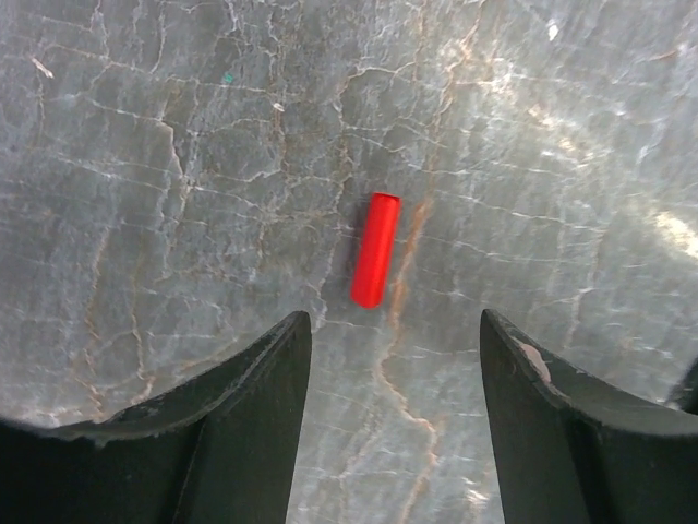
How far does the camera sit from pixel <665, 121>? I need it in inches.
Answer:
7 in.
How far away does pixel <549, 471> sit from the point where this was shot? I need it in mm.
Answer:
76 mm.
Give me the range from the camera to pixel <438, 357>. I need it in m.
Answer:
0.20 m.
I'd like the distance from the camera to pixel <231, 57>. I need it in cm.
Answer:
16 cm.
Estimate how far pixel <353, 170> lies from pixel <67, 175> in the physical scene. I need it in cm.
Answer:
10 cm.
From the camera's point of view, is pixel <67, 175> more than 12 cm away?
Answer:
Yes.
